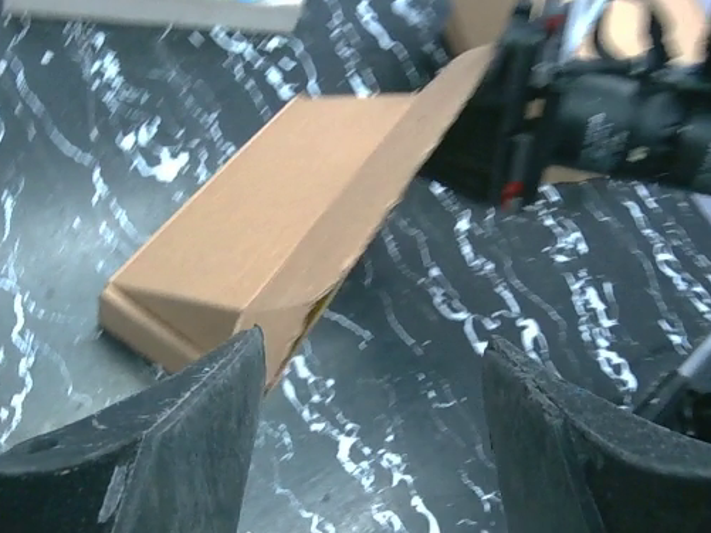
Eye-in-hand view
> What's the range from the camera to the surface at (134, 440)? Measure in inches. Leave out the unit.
3.0
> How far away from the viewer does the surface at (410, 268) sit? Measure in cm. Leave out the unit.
40.8
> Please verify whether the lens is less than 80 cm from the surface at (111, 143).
Yes
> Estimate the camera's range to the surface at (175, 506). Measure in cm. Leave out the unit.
8.6
